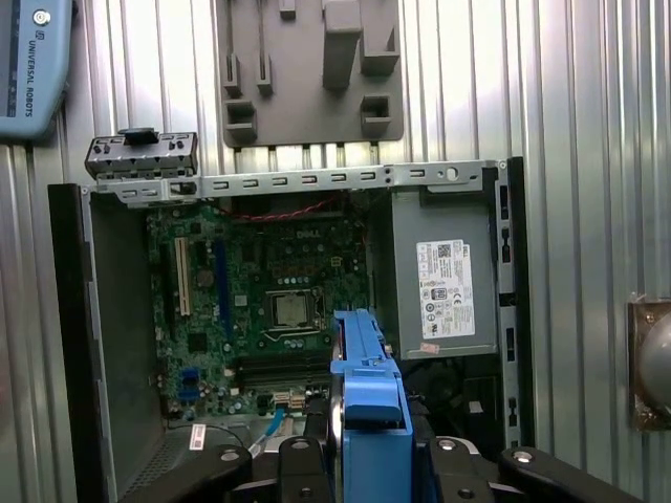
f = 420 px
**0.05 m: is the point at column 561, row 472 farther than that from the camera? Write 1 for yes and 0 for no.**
1

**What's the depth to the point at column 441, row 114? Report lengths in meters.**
0.486 m.

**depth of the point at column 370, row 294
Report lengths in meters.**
0.476 m.

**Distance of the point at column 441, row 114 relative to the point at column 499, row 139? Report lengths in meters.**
0.075 m.

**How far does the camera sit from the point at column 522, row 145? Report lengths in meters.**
0.490 m.

